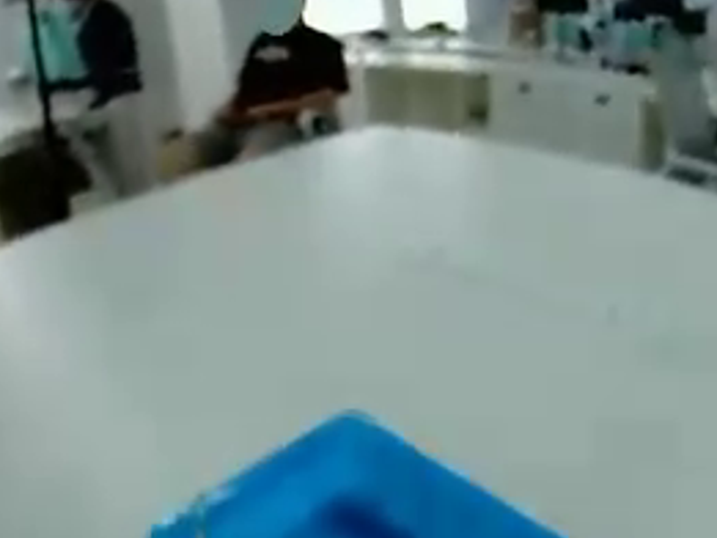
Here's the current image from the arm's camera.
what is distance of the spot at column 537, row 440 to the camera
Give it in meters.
0.350 m
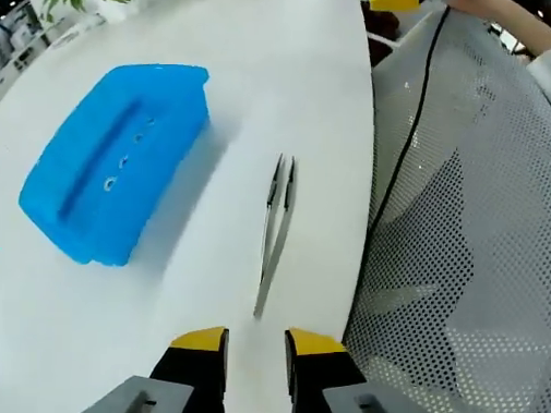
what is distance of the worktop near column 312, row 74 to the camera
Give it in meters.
0.239 m
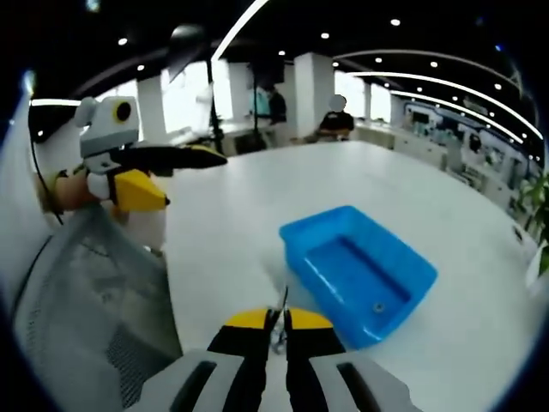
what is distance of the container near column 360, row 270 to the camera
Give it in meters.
0.218 m
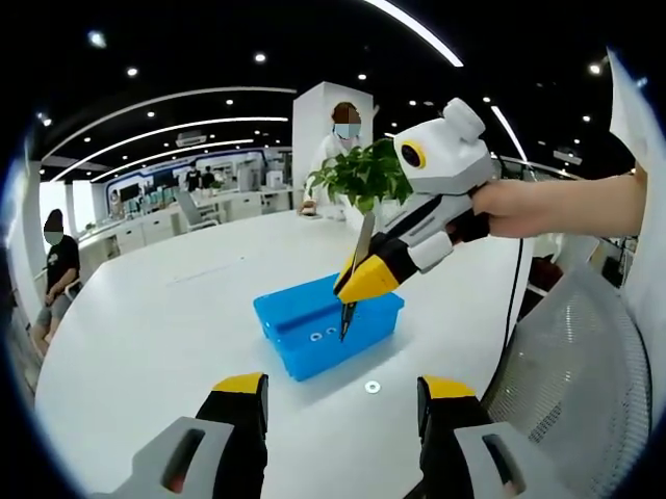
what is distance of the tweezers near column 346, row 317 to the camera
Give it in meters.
0.194 m
